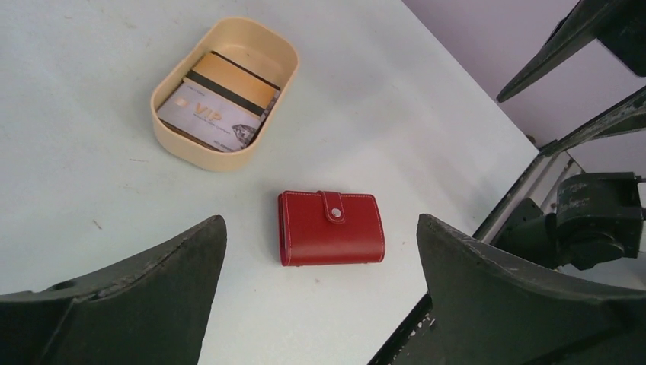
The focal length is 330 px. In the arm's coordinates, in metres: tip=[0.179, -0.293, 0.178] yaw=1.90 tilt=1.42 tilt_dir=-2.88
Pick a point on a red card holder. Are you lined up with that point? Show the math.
Red card holder: at (330, 230)
Spot straight below the gripper: (245, 294)
Offset right in the picture ≈ 0.070 m
Offset up in the picture ≈ 0.061 m
Picture right, in the arm's axes = (cos(yaw), sin(yaw)) = (cos(1.90), sin(1.90)) = (-0.323, 0.946)
Picture up, in the arm's axes = (-sin(yaw), cos(yaw)) = (-0.946, -0.323)
Move = offset right × picture right + offset up × picture up = 0.070 × (-0.323, 0.946) + 0.061 × (-0.946, -0.323) = (-0.080, 0.047) m
Target = tip + move = (0.179, -0.293) + (-0.080, 0.047) = (0.099, -0.246) m
Distance to move = √((-0.080)² + 0.047²) = 0.093 m
Lined up (within 0.02 m)? 0.093 ≥ 0.02, so no
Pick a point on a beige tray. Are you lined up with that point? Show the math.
Beige tray: at (238, 38)
Spot straight below the gripper: (245, 294)
Offset right in the picture ≈ -0.047 m
Offset up in the picture ≈ 0.292 m
Picture right, in the arm's axes = (cos(yaw), sin(yaw)) = (cos(1.90), sin(1.90)) = (-0.323, 0.946)
Picture up, in the arm's axes = (-sin(yaw), cos(yaw)) = (-0.946, -0.323)
Move = offset right × picture right + offset up × picture up = -0.047 × (-0.323, 0.946) + 0.292 × (-0.946, -0.323) = (-0.261, -0.139) m
Target = tip + move = (0.179, -0.293) + (-0.261, -0.139) = (-0.082, -0.432) m
Distance to move = √((-0.261)² + (-0.139)²) = 0.296 m
Lined up (within 0.02 m)? 0.296 ≥ 0.02, so no
